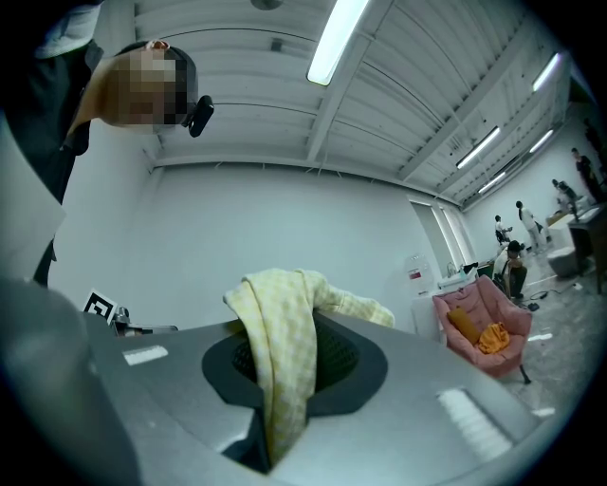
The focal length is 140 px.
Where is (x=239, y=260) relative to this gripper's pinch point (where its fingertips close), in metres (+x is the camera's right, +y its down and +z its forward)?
(-0.534, 0.116, 1.046)

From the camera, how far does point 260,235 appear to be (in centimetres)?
130.0

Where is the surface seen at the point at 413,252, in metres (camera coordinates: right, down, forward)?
(1.596, 0.164, 1.784)

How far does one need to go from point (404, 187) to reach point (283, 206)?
2661 mm

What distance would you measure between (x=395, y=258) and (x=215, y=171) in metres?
2.483

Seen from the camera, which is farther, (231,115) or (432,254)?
(432,254)

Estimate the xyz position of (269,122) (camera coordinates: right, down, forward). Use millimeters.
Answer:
(-363, -1283, 1282)

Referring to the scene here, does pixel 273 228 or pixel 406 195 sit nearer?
pixel 273 228

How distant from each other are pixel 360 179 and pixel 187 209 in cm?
239.4

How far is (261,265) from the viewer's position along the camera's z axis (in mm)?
1189

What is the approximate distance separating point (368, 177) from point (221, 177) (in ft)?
7.330

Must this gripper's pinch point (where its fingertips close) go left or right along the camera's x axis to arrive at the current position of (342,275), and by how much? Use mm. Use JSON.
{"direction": "right", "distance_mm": 393}

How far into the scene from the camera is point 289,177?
67.88 inches

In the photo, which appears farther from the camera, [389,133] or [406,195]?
[406,195]

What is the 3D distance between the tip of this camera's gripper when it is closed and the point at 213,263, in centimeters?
123.2

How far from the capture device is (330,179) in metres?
1.909

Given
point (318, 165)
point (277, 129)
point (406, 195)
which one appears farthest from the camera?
point (406, 195)

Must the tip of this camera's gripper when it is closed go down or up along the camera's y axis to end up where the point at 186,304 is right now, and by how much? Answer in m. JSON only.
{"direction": "down", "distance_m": 0.445}

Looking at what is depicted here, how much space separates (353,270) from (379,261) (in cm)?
40.9

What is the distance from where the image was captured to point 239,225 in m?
1.284

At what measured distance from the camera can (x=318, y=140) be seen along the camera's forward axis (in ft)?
4.552

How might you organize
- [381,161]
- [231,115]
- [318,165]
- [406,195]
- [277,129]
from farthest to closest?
[406,195], [381,161], [318,165], [277,129], [231,115]

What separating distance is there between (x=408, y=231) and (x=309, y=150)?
186.3cm

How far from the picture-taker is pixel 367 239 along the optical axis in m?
1.624

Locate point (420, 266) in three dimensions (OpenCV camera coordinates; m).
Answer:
(1.278, 0.278, 1.293)

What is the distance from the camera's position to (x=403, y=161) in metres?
2.008

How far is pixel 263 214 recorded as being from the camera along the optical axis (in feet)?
4.586
